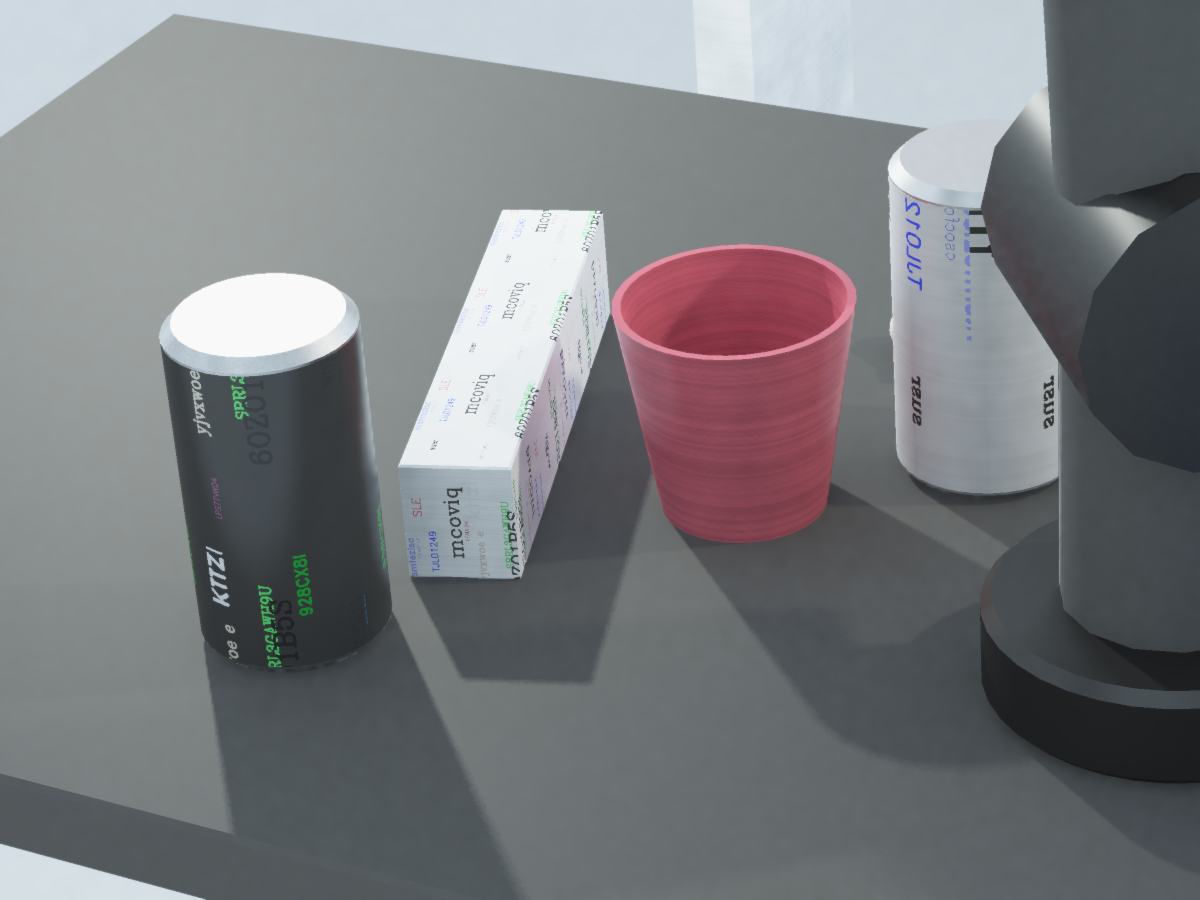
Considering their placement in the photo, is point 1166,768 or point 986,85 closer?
point 1166,768

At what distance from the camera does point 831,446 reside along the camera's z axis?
4.288ft

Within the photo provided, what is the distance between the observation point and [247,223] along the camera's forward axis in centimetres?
155.4

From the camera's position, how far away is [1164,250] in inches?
42.35

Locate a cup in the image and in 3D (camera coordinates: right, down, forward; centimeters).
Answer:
(738,412), at (4.7, -1.3, 127.1)

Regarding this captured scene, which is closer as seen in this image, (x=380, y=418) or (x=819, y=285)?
(x=819, y=285)

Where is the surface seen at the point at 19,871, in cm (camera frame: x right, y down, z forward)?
(-41.1, 29.8, 262.7)

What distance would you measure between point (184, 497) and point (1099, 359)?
0.33m

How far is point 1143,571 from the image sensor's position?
3.791 ft

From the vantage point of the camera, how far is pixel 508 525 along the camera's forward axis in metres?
1.28

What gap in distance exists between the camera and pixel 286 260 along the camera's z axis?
4.993 feet

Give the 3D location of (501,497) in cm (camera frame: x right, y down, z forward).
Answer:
(-3.4, 1.6, 128.0)

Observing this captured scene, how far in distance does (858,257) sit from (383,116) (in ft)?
0.84

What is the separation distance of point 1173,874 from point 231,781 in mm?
304

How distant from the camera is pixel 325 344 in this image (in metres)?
1.20

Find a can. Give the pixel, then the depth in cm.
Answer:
(277, 471), 121.1 cm

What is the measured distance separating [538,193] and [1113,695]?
484 millimetres

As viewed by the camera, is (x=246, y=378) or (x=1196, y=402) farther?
(x=246, y=378)

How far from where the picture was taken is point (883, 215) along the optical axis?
1521 millimetres
